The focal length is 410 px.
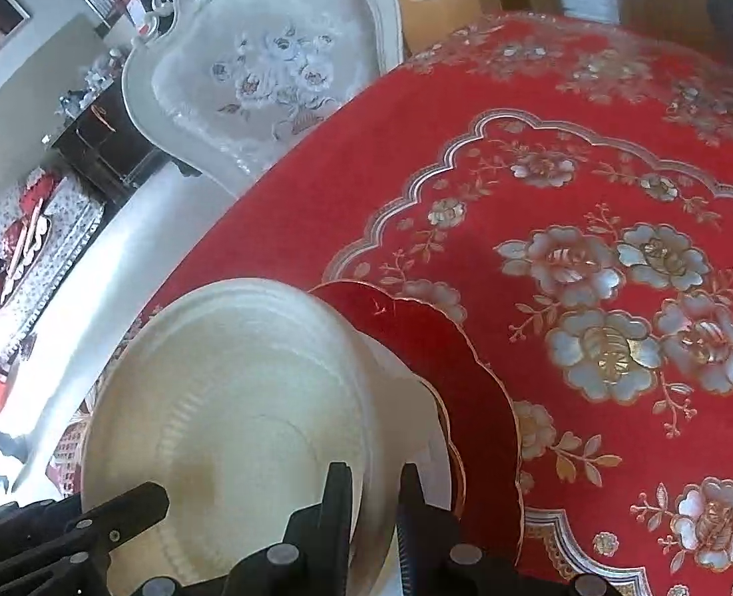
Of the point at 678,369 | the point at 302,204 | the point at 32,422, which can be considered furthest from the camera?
the point at 32,422

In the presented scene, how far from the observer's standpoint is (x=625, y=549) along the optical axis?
0.418ft

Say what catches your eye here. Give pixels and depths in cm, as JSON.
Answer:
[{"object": "red-rimmed plate", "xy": [481, 385], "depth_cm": 15.0}]

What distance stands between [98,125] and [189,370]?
3.032 m

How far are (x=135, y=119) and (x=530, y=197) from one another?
24.80 inches

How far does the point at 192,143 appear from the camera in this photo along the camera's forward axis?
64.2 cm

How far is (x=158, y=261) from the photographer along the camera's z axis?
1.886 m

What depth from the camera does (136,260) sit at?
79.18 inches

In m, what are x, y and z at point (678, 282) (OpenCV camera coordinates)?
(0.175, -0.018, 0.184)

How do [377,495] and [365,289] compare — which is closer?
[377,495]

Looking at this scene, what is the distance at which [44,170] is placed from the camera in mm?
2341

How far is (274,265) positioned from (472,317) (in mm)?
161

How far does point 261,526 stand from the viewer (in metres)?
0.155

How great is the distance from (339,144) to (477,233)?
191mm

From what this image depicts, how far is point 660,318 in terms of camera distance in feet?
0.585

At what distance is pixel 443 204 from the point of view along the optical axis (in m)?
0.280

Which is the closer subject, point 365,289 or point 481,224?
point 365,289

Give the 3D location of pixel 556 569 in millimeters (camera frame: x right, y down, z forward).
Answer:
(84, 113, 135)
